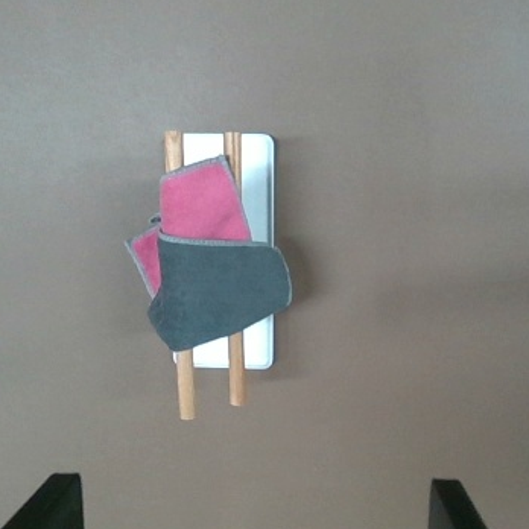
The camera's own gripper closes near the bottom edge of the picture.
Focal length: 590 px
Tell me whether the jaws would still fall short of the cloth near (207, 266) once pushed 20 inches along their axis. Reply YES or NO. NO
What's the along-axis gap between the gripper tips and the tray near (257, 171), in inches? 16.8 inches
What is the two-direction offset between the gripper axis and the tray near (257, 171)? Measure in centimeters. 2.7 centimeters left, 14.1 centimeters up
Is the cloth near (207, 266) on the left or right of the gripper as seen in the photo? left
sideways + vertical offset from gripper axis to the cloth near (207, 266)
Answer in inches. 2.4 inches left, 2.1 inches up
